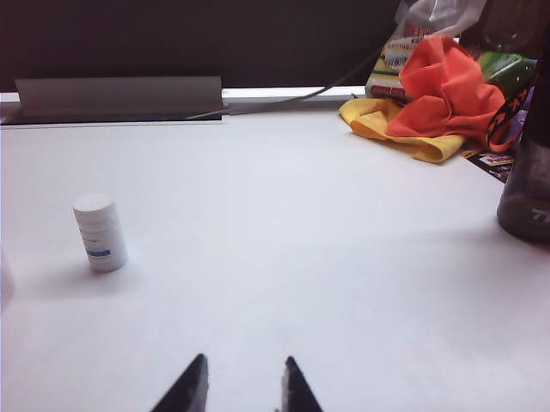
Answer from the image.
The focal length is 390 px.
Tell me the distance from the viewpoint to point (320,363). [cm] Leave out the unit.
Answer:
27.0
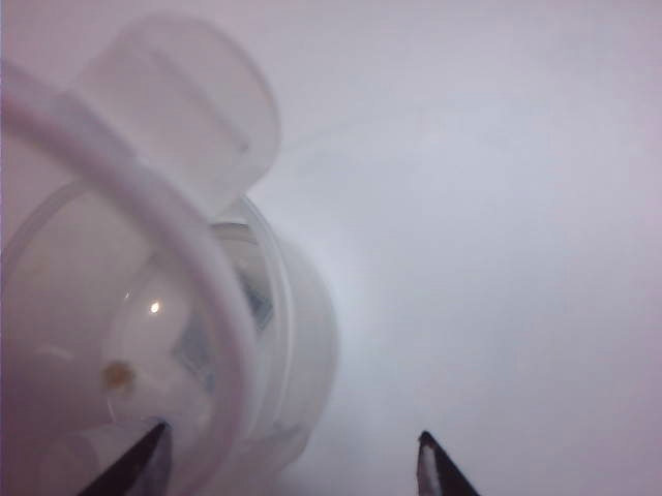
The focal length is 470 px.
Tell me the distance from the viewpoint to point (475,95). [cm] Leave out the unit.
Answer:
24.3
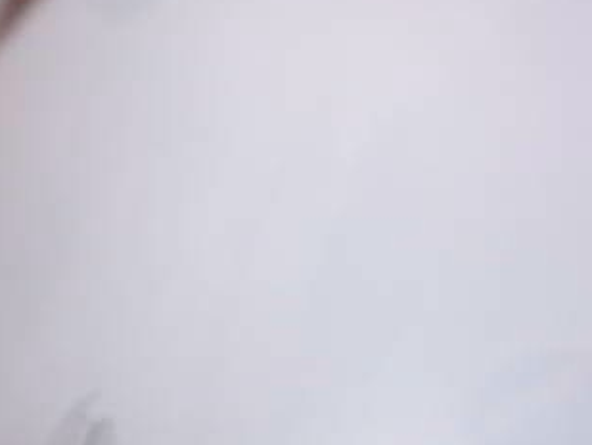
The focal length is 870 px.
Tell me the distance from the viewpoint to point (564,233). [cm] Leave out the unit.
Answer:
20.6
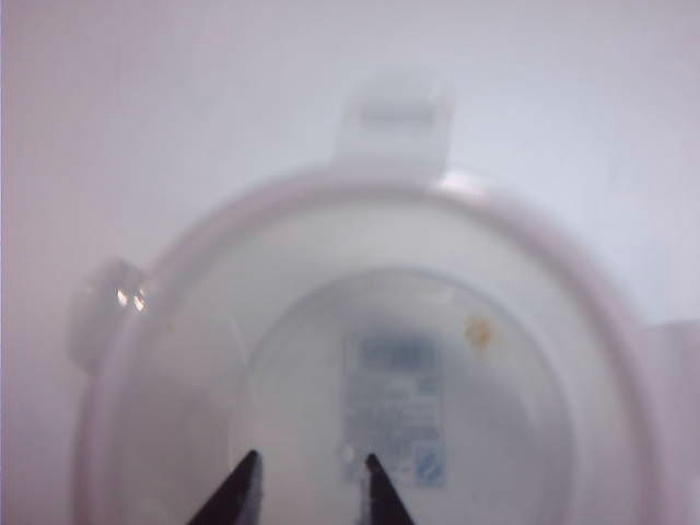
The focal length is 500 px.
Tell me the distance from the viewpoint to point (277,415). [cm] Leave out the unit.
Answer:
21.9
